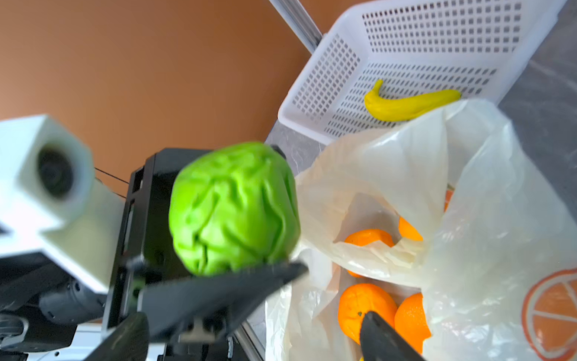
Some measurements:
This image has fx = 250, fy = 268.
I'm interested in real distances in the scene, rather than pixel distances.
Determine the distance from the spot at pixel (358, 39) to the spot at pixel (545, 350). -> 565 millimeters.
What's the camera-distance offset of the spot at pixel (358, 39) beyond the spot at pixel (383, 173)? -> 410 millimeters.
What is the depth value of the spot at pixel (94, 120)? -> 521 millimeters.
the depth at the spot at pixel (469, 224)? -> 152 millimeters.
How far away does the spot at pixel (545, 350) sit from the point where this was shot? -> 139 millimeters.
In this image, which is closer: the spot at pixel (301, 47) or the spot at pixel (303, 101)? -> The spot at pixel (303, 101).
